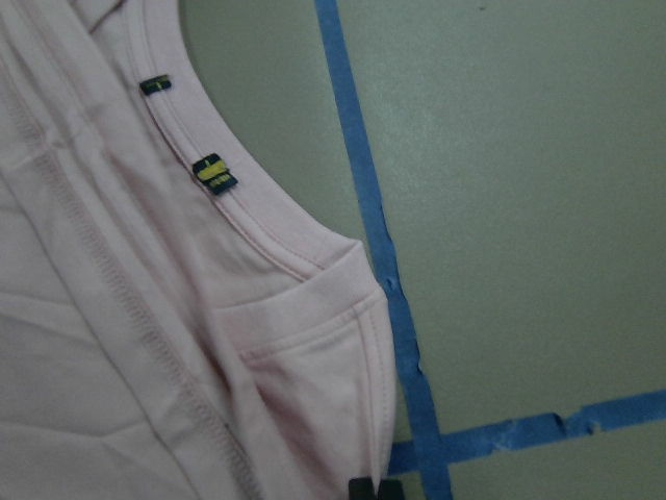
1. I want to know how far the surface at (58,466) is from the camera. Use centimeters. Round it.
17
2. Where in the image can you see the collar?
(261,219)
3. how far between the surface at (573,216) and the surface at (449,111)
Use centimeters. Round it.
7
